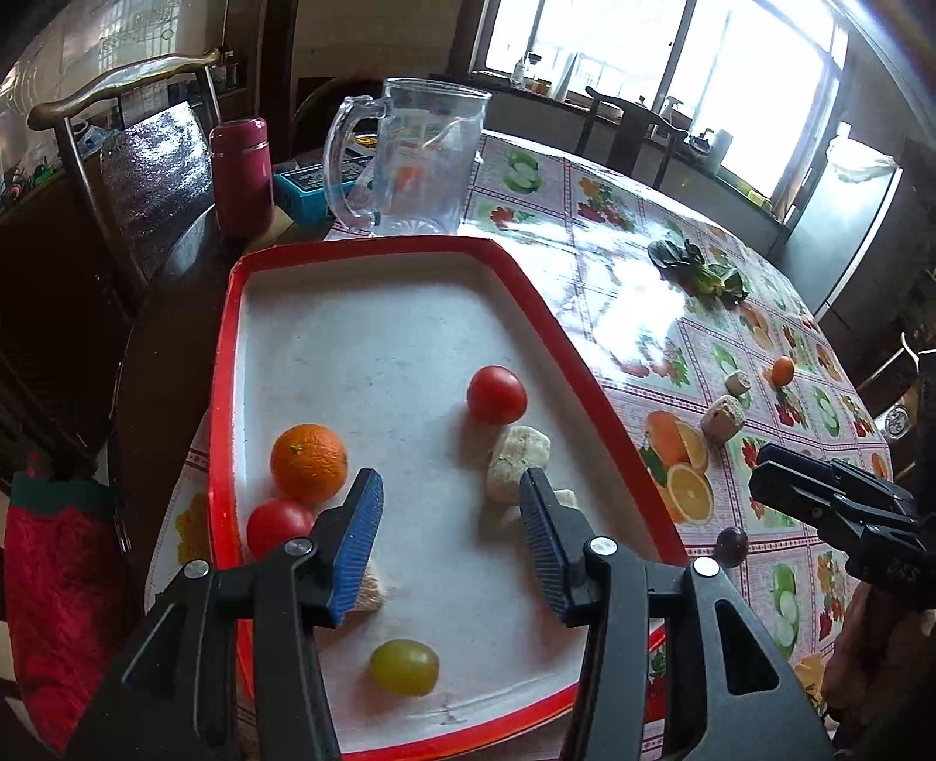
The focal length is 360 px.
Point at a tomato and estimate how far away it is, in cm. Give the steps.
Pixel: (495, 392)
Edges: (467, 395), (526, 395)
Span in pixels = 526 - 467 = 59 px
Physical span: about 3.3 cm
Depth = focal length * physical span / span in pixels = 360 * 3.3 / 59 = 20.1 cm
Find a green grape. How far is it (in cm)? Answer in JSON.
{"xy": [404, 667], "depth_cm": 10.4}
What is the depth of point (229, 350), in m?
0.18
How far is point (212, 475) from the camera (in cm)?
12.6
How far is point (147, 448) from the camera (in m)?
0.18
